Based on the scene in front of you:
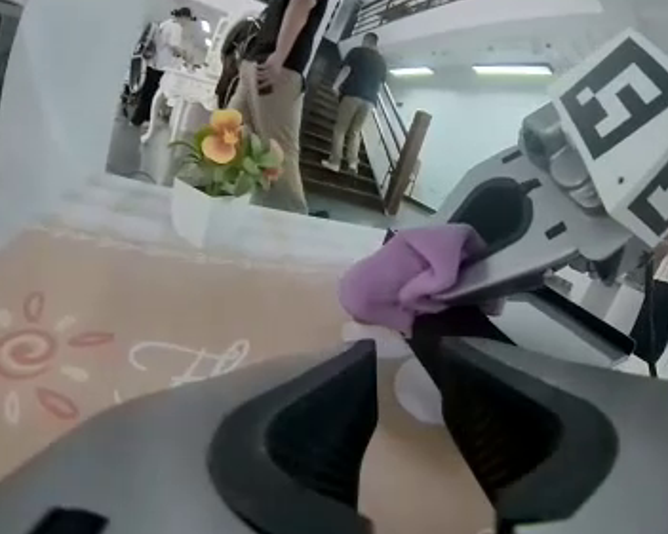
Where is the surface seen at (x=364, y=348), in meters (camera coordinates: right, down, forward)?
(0.010, 0.030, 0.106)

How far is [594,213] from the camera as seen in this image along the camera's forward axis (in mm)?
104

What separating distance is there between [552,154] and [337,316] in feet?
0.783

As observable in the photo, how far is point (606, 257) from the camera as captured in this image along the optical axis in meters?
0.100

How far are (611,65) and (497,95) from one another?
13.399 ft

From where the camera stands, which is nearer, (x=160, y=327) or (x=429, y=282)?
(x=429, y=282)

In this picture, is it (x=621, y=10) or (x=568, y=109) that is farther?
(x=621, y=10)

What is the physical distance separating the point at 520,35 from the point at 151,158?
12.401ft

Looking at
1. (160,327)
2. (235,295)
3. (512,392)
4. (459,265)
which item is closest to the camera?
(512,392)

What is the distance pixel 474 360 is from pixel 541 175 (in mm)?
128

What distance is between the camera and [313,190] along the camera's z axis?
115.24 inches

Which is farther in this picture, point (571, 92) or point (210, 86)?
point (210, 86)

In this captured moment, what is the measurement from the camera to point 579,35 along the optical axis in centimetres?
150.4

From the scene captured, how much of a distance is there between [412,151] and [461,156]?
1067 mm

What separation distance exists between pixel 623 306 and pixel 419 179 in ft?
10.508

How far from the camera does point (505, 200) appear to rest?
0.163 metres

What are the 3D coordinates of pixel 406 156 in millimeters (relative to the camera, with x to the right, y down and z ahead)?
(776, -1219, 2946)

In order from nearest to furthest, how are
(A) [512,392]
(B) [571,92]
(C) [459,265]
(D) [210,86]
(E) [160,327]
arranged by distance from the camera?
1. (A) [512,392]
2. (B) [571,92]
3. (C) [459,265]
4. (E) [160,327]
5. (D) [210,86]

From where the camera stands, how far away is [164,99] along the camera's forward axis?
2.393 metres

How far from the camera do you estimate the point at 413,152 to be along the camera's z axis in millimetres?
2929

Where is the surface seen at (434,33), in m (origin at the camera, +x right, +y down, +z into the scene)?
(1.121, -2.865, 2.621)

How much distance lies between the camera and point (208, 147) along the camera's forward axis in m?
0.273

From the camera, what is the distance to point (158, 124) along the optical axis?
2.711m
